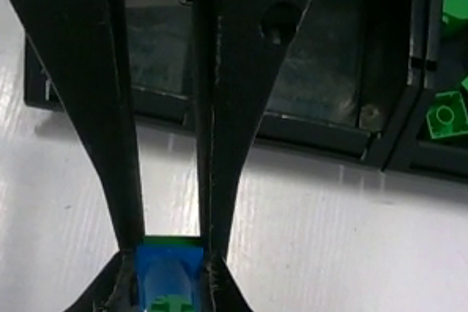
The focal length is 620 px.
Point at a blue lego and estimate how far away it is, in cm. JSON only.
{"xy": [169, 260], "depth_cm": 13.5}
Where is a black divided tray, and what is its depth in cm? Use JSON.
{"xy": [369, 63], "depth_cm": 44.5}
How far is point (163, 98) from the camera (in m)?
0.39
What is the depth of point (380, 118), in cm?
40.5
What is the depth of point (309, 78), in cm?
45.2
